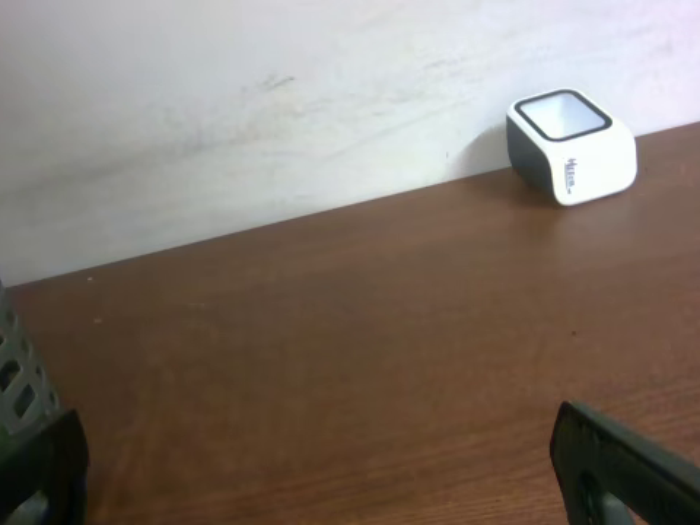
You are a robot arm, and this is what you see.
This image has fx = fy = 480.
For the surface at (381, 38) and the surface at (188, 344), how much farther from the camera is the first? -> 10.7 cm
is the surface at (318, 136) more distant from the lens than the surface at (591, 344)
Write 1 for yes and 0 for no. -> 1
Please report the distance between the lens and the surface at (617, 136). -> 48.6 cm
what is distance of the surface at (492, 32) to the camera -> 54.9 cm
